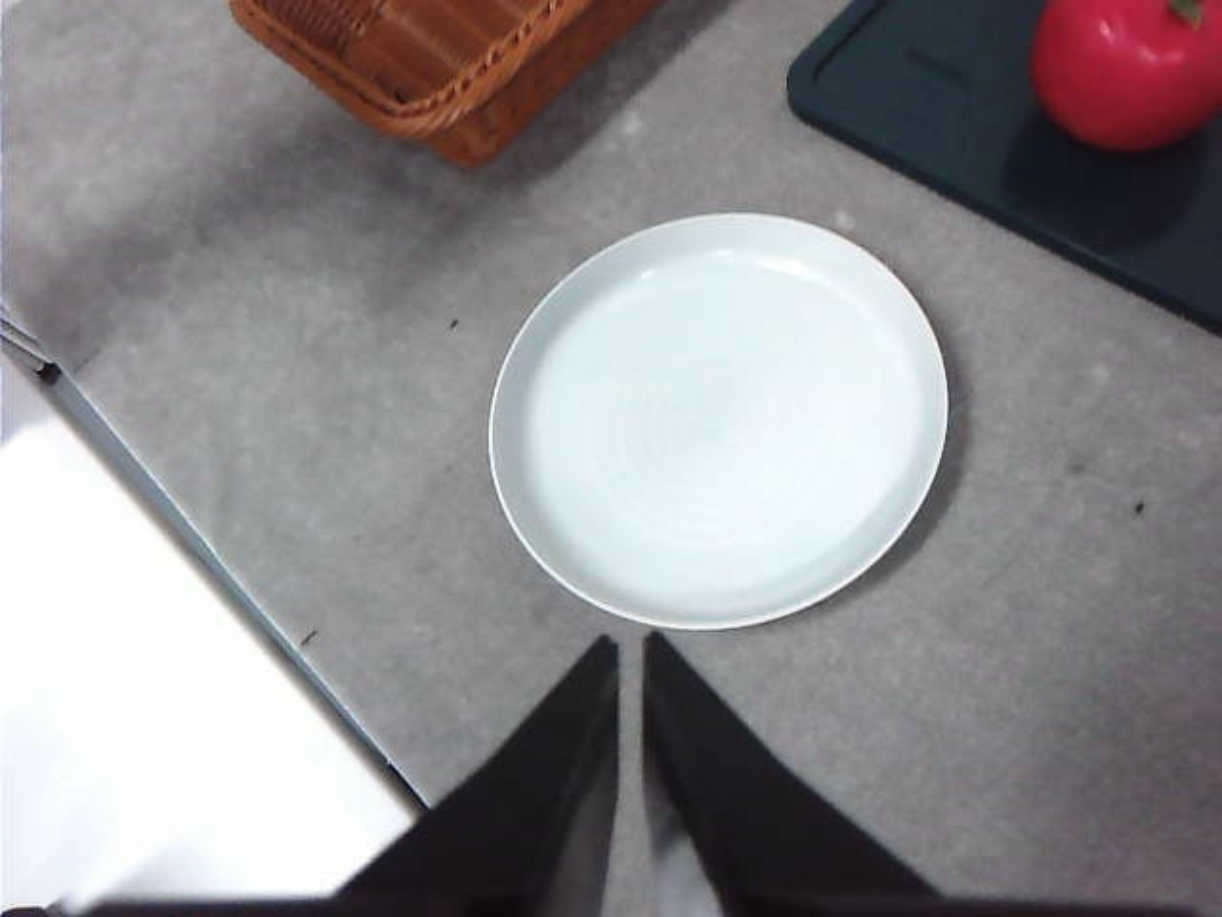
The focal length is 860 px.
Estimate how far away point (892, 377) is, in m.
0.348
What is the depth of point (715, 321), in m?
0.379
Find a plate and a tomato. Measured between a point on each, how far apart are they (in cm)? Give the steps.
Plate: at (718, 419), depth ≈ 36.1 cm
Tomato: at (1127, 71), depth ≈ 32.0 cm
Gap across the image ≈ 19.4 cm
Depth gap = 36.1 - 32.0 = 4.1 cm
Distance = sqrt(gap across the image^2 + depth gap^2) = sqrt(19.4^2 + 4.1^2) = 19.8 cm
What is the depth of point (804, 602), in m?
0.310
